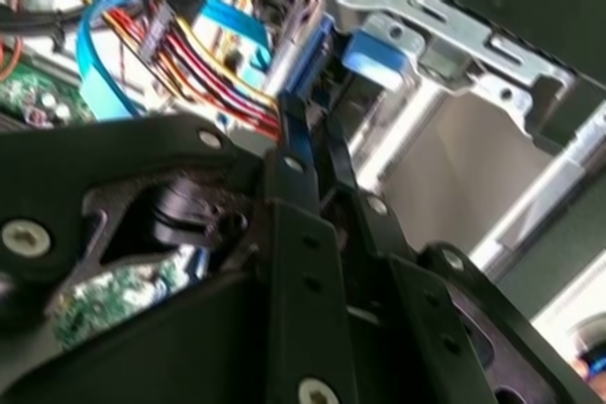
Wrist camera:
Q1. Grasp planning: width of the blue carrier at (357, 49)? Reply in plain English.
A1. The physical width of the blue carrier at (357, 49) comes out to 0.011 m.

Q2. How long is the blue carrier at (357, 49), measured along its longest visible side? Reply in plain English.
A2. The overall length of the blue carrier at (357, 49) works out to 0.017 m.

